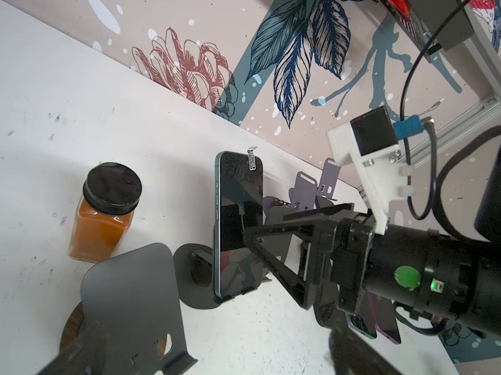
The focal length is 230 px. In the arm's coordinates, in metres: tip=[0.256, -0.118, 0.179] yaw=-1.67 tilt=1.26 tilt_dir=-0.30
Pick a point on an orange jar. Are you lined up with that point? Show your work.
Orange jar: at (102, 228)
Where the gripper would land, going straight down: (132, 373)
Offset right in the picture ~ -0.051 m
Offset up in the picture ~ 0.090 m
Picture right, in the arm's axes = (cos(yaw), sin(yaw)) = (cos(-1.67), sin(-1.67)) = (-0.099, -0.995)
Picture up, in the arm's axes = (-sin(yaw), cos(yaw)) = (0.995, -0.099)
Move = offset right * picture right + offset up * picture up = -0.051 * (-0.099, -0.995) + 0.090 * (0.995, -0.099) = (0.095, 0.042) m
New position = tip + move = (0.256, -0.118) + (0.095, 0.042) = (0.351, -0.076) m
Length of the move = sqrt(0.095**2 + 0.042**2) = 0.104 m
Lined up (within 0.02 m)? 0.104 >= 0.02, so no
